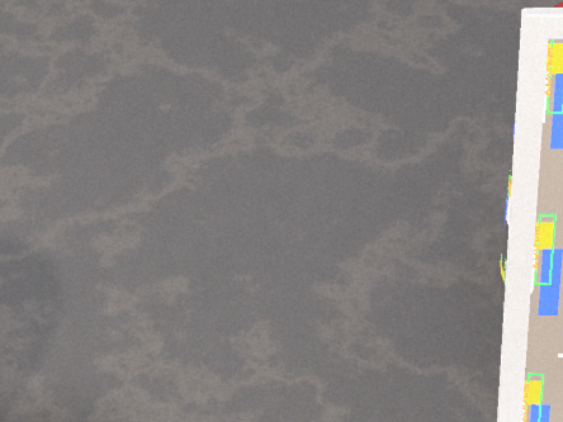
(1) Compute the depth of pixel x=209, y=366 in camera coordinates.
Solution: Roughly 68.7cm from the viewpoint.
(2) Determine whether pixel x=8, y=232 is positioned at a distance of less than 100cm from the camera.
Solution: yes
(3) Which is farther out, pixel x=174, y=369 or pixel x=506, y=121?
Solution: pixel x=506, y=121
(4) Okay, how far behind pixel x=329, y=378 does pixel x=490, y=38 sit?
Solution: 16.3cm more distance.
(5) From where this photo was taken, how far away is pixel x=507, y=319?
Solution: Somewhere near 60.2cm.
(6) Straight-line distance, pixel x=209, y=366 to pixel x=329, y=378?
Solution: It comes to 5.5cm.
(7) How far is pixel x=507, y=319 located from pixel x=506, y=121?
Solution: ~21.6cm
